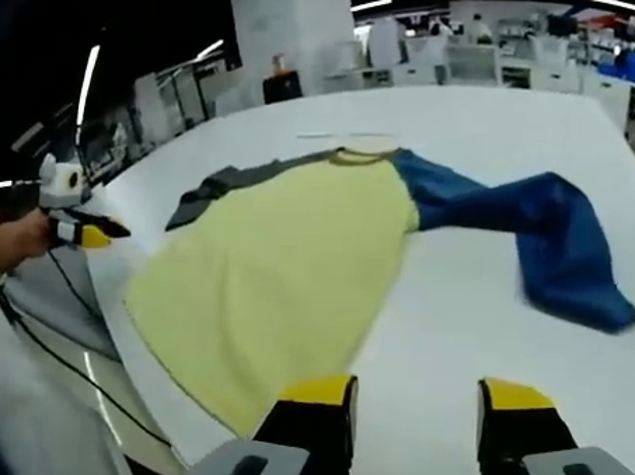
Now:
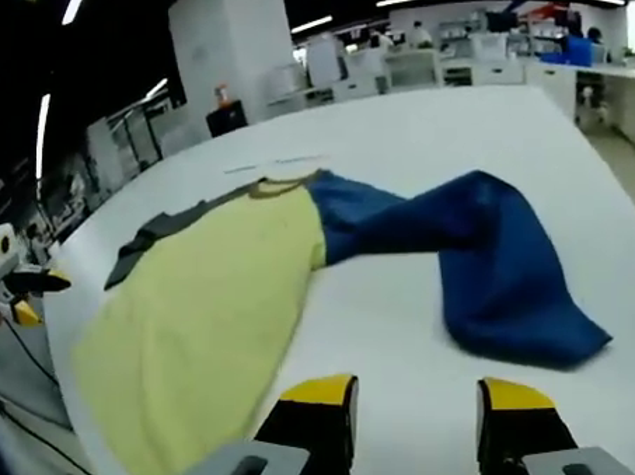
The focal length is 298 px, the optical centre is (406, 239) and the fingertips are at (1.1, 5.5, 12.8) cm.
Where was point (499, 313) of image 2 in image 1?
[564, 284]
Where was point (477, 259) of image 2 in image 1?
[547, 242]
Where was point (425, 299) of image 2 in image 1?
[506, 268]
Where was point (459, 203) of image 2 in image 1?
[535, 197]
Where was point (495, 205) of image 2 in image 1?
[566, 203]
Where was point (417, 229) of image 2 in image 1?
[499, 212]
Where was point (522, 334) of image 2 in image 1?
[580, 301]
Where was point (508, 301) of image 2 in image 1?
[571, 276]
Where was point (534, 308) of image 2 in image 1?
[589, 285]
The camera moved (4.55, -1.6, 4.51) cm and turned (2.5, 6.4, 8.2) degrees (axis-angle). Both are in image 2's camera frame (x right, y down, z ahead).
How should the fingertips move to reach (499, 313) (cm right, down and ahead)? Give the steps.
Match in image 1: (564, 284)
Lens distortion: large, but it mostly cancels out here
With the camera's turn undone = (564, 284) rotated by (-2.5, -6.4, -8.2) degrees = (530, 275)
Shift in y = 275 - 313 = -38 px
Pixels from centre = 275 - 239 = 36 px
Depth = (focal length × move down - pixels from centre × move ahead) / shift = (298 × (-1.6) - 36 × 4.51) / (-38) = (-476.8 - 162.36) / (-38) = -639.16 / (-38) = 16.8 cm
Right of the camera ≈ 5.6 cm
Down from the camera ≈ 4.5 cm
Offset = (right, down, depth) - fingertips = (5.6, 4.5, 16.8) - (1.1, 5.5, 12.8) = (4.5, -1.0, 4.0) cm
If I closed now, would that point be between the fingertips? no
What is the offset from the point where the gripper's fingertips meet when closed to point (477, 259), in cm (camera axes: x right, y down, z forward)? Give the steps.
Match in image 1: (547, 242)
Lens distortion: too large to triangulate
Depth ≈ 20.9 cm
Right of the camera ≈ 5.1 cm
Down from the camera ≈ 1.5 cm
Offset = (right, down, depth) - fingertips = (5.1, 1.5, 20.9) - (1.1, 5.5, 12.8) = (4.0, -4.0, 8.1) cm
If I closed now, would that point be between the fingertips? no
